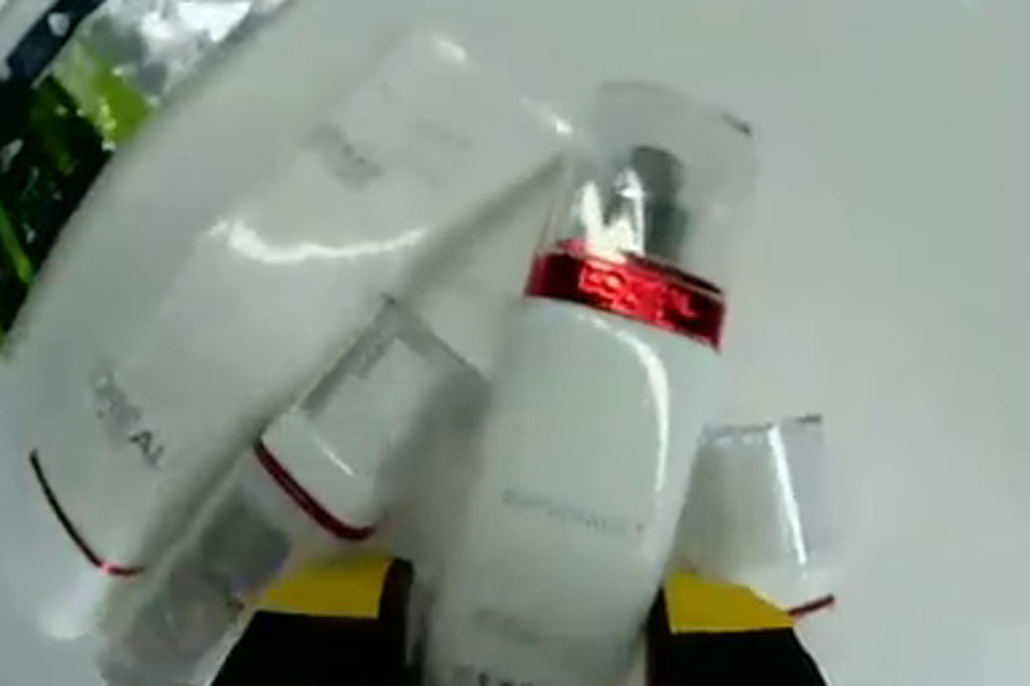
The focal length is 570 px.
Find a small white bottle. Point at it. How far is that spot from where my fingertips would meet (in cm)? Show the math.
Where the fingertips would meet: at (574, 539), depth ≈ 12.8 cm
Small white bottle: at (609, 377), depth ≈ 9.5 cm
Ahead = object depth - fingertip depth = 9.5 - 12.8 = -3.3 cm
Right of the fingertips ≈ 0.3 cm
Down from the fingertips ≈ -4.4 cm
Straight-line distance = sqrt(ahead^2 + right^2 + down^2) = sqrt((-3.3)^2 + 0.3^2 + (-4.4)^2) = 5.5 cm
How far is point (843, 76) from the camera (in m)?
0.152
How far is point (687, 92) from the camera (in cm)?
14.9
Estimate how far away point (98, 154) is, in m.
0.140
